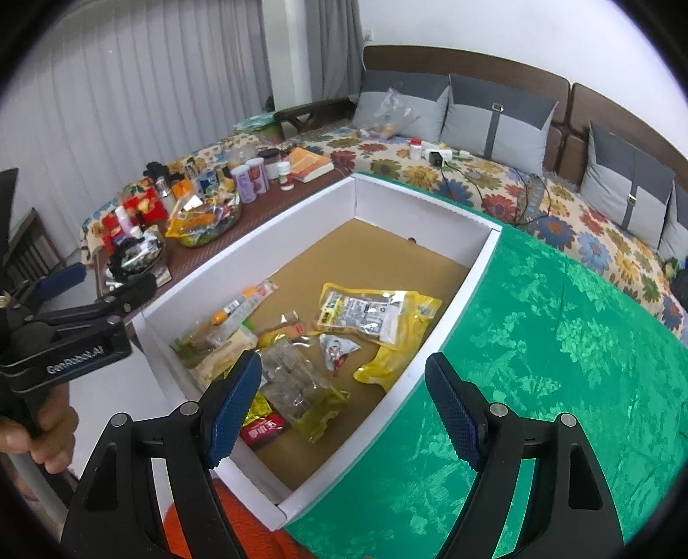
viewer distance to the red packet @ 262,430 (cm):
26.7
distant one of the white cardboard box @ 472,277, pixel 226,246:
pixel 226,246
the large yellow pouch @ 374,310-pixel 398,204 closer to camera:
large yellow pouch @ 374,310
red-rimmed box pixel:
Not in view.
